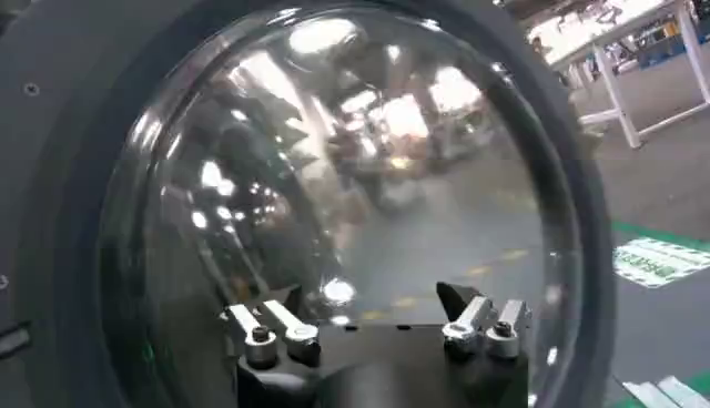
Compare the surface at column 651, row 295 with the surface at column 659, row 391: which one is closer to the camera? the surface at column 659, row 391
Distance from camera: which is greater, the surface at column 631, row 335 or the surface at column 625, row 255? the surface at column 625, row 255
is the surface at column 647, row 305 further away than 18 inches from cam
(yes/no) yes
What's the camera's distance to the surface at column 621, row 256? 47.3 inches
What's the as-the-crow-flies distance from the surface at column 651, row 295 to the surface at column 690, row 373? 12.3 inches
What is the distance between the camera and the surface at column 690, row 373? 26.8 inches
